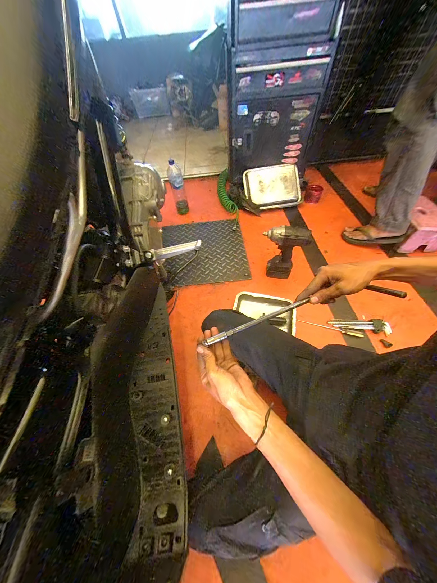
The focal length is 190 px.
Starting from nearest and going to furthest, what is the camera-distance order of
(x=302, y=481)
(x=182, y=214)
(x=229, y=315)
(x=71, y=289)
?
(x=302, y=481)
(x=71, y=289)
(x=229, y=315)
(x=182, y=214)

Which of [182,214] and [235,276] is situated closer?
[235,276]

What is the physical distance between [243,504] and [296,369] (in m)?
0.279

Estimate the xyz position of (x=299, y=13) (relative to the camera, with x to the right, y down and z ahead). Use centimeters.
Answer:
(35.2, -120.0, 82.3)

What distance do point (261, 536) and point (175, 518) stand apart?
0.168 metres

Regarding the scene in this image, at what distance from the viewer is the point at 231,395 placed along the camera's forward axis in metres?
0.299

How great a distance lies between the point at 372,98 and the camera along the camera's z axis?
4.461ft

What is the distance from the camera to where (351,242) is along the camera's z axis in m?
1.036

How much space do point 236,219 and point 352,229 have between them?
0.655 m

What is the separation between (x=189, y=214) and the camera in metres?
1.338

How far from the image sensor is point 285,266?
0.871 meters

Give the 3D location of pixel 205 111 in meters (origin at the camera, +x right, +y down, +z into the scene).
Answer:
(-0.135, -1.940, 2.053)

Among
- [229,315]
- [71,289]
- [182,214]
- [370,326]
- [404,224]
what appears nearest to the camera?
[71,289]

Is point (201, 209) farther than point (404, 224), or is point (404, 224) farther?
point (201, 209)

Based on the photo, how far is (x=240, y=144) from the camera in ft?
3.744

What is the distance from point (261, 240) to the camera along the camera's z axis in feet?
3.485

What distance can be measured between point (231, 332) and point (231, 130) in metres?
1.223

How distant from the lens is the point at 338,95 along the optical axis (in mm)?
1114

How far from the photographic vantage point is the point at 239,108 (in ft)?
3.236

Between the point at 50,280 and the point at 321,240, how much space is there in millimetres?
1176

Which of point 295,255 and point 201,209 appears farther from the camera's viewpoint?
point 201,209

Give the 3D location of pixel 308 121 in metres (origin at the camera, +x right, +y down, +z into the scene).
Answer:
(0.513, -0.972, 1.091)

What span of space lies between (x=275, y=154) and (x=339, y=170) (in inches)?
36.01
